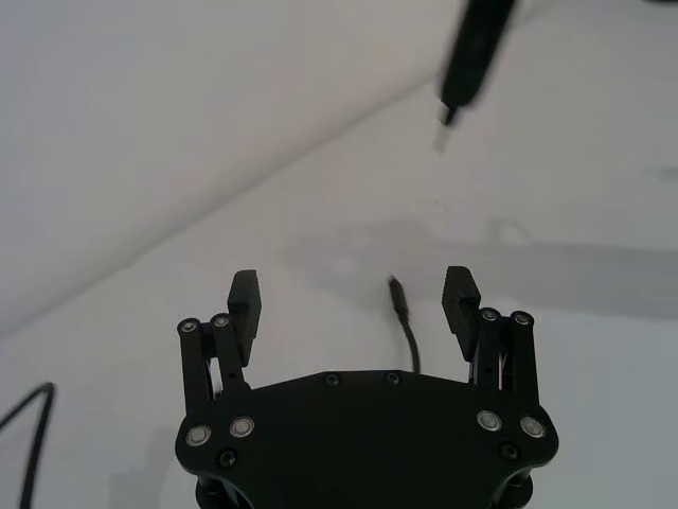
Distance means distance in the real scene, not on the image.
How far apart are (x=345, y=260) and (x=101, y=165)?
0.771ft

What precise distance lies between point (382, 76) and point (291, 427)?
0.505 meters

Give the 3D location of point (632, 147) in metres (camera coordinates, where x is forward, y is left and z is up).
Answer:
(0.339, -0.240, 0.082)

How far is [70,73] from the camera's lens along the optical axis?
1.082 ft

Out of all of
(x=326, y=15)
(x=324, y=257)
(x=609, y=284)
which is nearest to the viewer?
(x=609, y=284)

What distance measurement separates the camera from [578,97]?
1.335 feet

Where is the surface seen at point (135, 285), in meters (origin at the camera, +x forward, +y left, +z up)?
(0.342, 0.169, -0.031)

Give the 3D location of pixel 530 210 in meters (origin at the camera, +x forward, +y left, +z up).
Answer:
(0.311, -0.142, 0.028)

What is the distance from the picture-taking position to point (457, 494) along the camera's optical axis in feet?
0.270

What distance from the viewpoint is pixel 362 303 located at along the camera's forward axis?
0.283m

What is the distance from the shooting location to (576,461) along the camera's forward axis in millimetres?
194

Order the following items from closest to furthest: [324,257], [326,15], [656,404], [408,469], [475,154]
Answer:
[408,469], [656,404], [324,257], [475,154], [326,15]

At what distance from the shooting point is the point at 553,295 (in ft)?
0.846

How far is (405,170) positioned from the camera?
37.8 cm

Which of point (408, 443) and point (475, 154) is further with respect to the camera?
point (475, 154)

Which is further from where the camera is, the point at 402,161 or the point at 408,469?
the point at 402,161

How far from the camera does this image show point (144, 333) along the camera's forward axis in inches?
12.00

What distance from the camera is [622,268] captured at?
0.858ft

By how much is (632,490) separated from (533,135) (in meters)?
0.289

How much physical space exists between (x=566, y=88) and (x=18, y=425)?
0.553 meters

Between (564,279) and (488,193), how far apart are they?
0.097 m

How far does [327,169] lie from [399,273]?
0.153m
